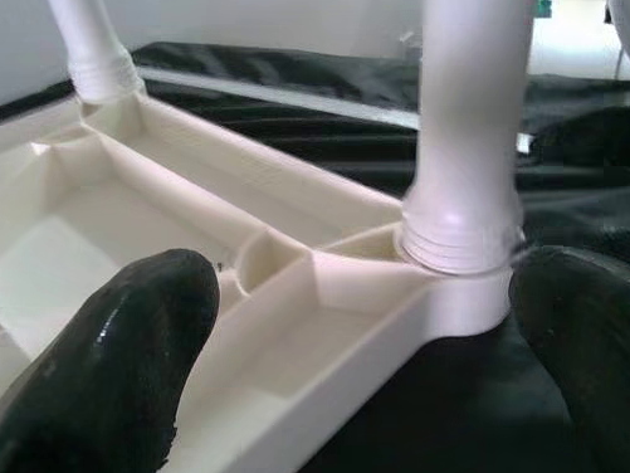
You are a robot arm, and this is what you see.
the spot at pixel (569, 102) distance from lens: 0.378 m
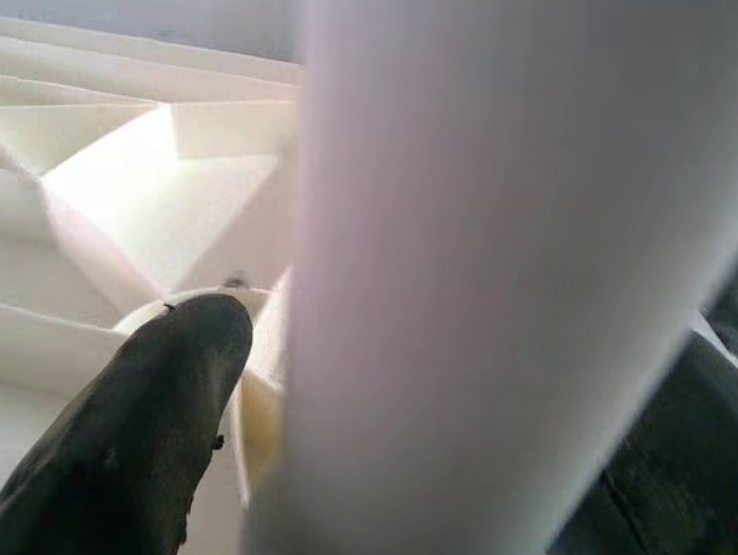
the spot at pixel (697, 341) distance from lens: 0.070 m
